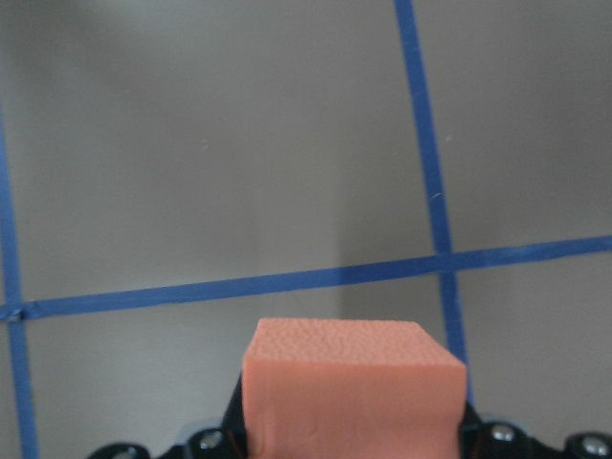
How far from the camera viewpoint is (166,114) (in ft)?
0.823

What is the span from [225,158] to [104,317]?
112mm

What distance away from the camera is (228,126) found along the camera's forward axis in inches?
9.80

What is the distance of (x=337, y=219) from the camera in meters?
0.244

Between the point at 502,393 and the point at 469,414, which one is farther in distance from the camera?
the point at 502,393

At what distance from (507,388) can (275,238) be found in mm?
147

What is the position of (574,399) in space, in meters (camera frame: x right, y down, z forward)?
(0.141, 0.090, 0.234)

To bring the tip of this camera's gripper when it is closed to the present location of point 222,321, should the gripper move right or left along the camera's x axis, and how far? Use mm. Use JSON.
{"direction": "left", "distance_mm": 59}

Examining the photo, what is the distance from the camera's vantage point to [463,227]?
0.240 metres

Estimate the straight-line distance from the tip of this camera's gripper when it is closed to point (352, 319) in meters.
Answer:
0.082

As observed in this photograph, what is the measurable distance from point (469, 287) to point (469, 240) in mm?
25

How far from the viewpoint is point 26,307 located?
0.250 meters

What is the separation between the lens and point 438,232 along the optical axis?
0.790ft

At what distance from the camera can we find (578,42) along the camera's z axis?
241mm

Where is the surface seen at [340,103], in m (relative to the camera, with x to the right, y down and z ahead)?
(0.018, -0.070, 0.246)

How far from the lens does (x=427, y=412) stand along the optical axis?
0.120 metres

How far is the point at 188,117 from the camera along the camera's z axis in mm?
250

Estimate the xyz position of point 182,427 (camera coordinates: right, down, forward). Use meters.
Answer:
(-0.069, 0.109, 0.243)

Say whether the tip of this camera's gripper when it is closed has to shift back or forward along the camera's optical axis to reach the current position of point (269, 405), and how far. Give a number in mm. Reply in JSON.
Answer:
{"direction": "back", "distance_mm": 40}

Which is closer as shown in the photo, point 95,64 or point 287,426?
point 287,426

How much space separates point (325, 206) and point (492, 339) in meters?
0.115

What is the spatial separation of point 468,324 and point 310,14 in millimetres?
191

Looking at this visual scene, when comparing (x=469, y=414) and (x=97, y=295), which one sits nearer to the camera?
(x=469, y=414)

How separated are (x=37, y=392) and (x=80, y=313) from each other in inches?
1.99

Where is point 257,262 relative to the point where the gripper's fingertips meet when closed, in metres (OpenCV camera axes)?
(-0.039, -0.039, 0.085)
